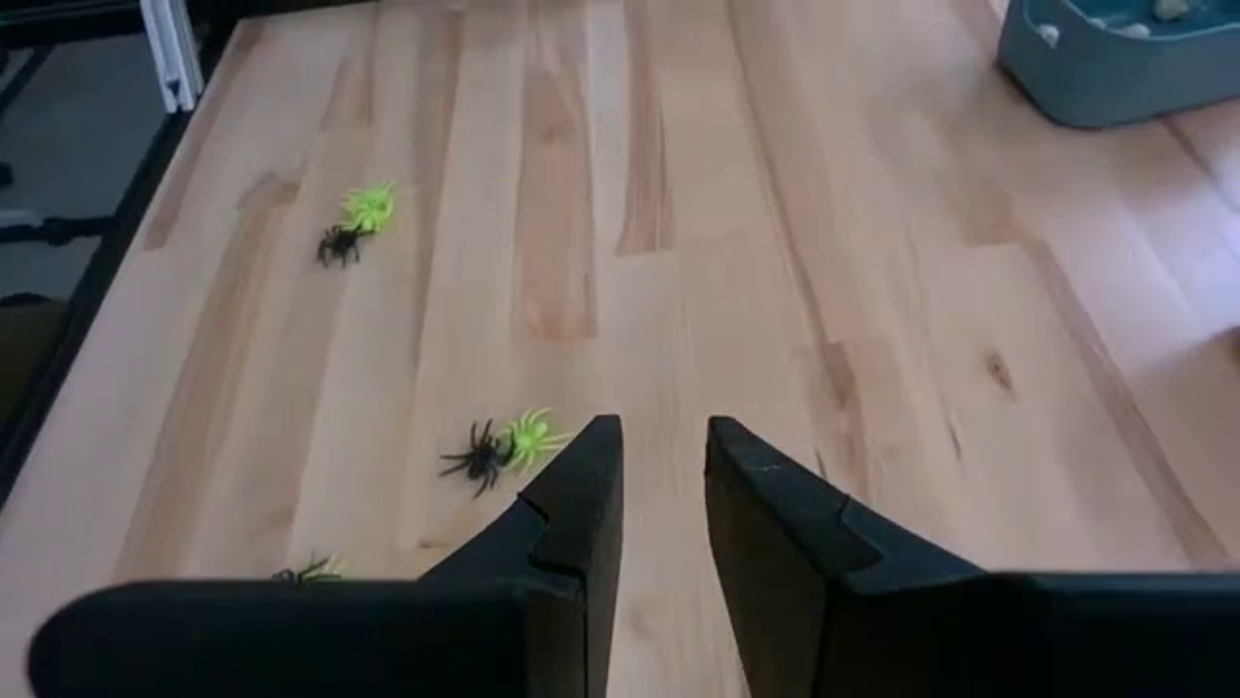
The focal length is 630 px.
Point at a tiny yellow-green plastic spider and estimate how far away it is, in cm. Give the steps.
Position in the image: (369, 202)
Edges: (343, 207), (394, 207)
Size in the image = 394 − 343 = 51 px
Actual size ≈ 2.9 cm
Depth = focal length × actual size / size in the image = 630 × 2.9 / 51 = 35.8 cm
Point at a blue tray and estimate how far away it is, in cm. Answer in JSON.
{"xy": [1105, 78], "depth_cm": 30.3}
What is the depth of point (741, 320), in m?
0.29
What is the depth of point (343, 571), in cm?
25.1
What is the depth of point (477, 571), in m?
0.06
